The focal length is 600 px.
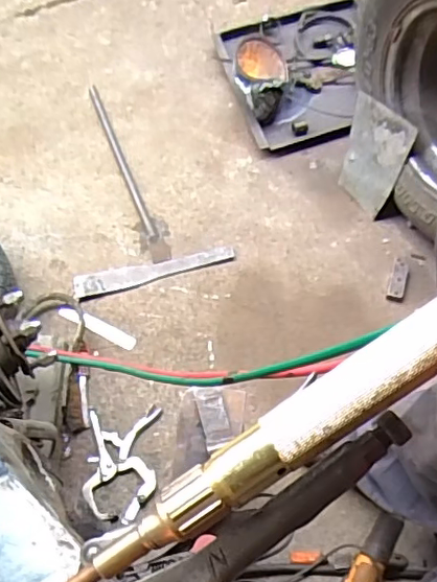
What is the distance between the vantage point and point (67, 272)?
1580 millimetres

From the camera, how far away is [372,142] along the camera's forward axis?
1623 millimetres

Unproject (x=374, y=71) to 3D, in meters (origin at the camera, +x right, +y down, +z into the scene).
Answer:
(0.371, -0.508, 1.541)

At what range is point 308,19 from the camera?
2.037 m

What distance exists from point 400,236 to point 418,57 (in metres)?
0.417

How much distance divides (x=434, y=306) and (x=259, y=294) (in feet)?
4.251

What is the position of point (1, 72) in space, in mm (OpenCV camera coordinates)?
(-624, -610, 1859)

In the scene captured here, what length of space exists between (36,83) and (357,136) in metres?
0.918

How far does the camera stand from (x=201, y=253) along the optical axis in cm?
160.1

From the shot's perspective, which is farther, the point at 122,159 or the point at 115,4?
the point at 115,4

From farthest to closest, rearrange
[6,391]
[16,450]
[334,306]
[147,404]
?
[334,306] → [147,404] → [6,391] → [16,450]

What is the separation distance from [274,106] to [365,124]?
28.3cm

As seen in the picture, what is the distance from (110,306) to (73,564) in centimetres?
113.9

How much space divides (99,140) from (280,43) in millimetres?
630

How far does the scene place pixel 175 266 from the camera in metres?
1.585

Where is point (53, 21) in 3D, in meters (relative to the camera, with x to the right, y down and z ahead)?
(-0.492, -0.784, 1.955)

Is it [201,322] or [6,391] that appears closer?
[6,391]

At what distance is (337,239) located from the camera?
1648mm

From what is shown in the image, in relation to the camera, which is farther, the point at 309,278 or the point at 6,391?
the point at 309,278

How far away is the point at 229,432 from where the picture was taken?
3.588 feet

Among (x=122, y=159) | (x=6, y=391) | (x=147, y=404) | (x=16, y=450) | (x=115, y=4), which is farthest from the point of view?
(x=115, y=4)

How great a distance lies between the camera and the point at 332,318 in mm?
1534

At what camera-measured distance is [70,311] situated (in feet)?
4.968
